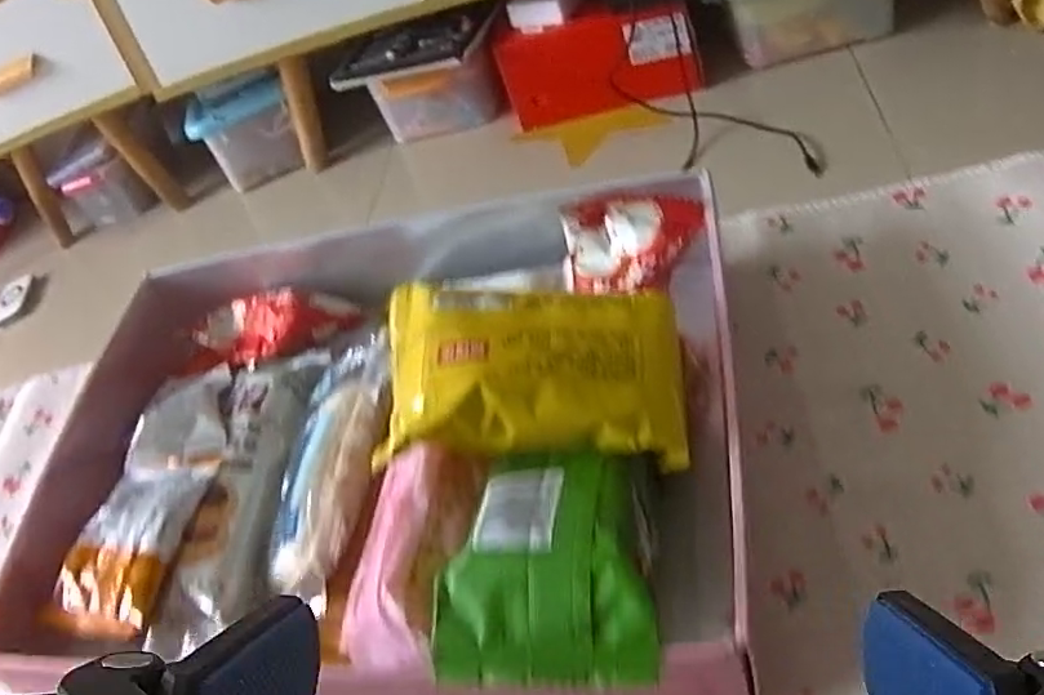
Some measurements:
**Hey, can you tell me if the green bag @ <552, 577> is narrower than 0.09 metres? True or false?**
True

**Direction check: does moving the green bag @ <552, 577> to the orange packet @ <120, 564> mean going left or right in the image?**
left

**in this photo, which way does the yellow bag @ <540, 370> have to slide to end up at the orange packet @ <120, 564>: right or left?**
left

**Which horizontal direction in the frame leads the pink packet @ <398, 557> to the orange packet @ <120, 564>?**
left

